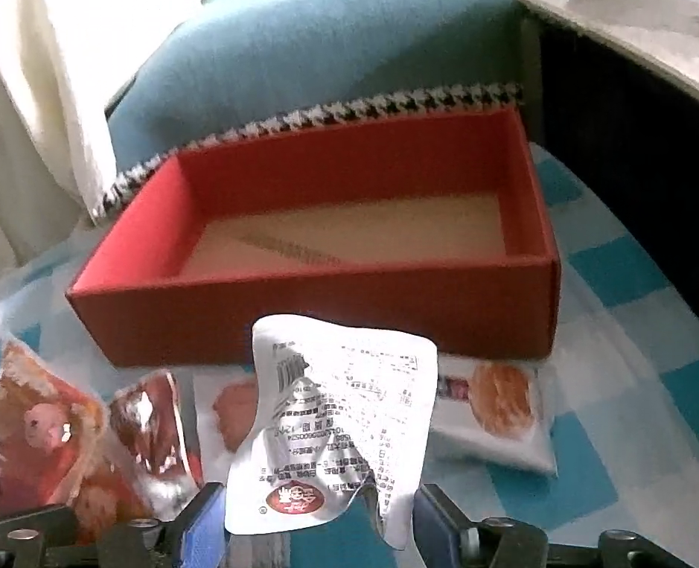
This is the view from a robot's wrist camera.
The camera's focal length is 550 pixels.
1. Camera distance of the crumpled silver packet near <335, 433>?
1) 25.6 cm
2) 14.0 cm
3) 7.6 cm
2)
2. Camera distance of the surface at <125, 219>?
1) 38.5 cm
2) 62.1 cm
1)
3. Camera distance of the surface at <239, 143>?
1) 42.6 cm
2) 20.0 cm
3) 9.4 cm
1)
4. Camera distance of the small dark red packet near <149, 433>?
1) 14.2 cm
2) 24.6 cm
2)
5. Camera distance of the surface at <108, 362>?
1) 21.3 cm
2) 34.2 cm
2)
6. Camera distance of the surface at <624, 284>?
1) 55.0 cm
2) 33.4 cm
2)
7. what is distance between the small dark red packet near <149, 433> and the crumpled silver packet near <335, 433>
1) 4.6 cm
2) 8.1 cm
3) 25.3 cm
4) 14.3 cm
4)
